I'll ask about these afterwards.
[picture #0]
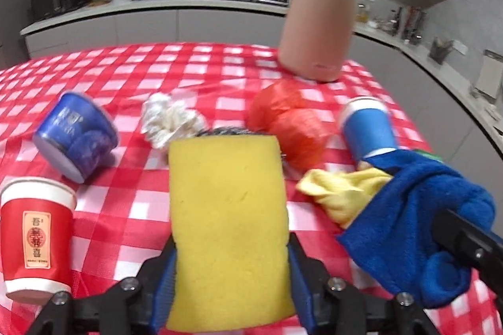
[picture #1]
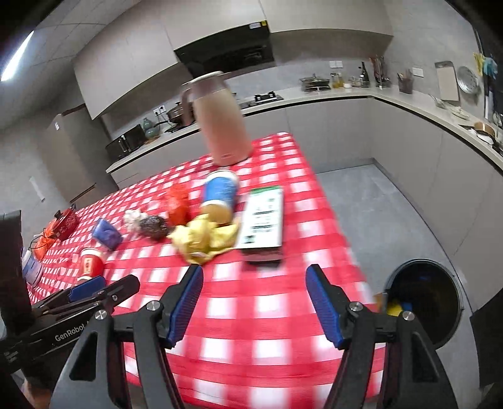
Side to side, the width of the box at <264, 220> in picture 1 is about 58 millimetres.
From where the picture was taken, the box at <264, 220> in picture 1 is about 263 millimetres away.
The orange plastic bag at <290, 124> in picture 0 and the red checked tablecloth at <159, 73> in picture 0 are 255 millimetres apart.
